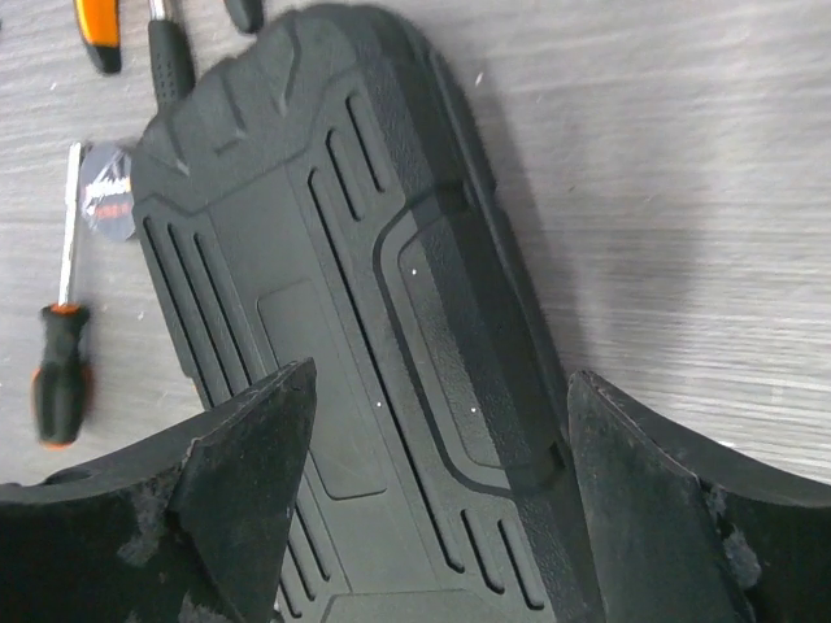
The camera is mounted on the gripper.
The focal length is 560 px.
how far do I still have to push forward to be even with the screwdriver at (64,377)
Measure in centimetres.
11.1cm more.
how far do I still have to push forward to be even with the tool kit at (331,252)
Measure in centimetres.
5.3cm more.
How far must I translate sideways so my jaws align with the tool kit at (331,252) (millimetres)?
Something like 37mm left.
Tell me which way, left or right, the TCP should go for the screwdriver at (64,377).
The answer is left.
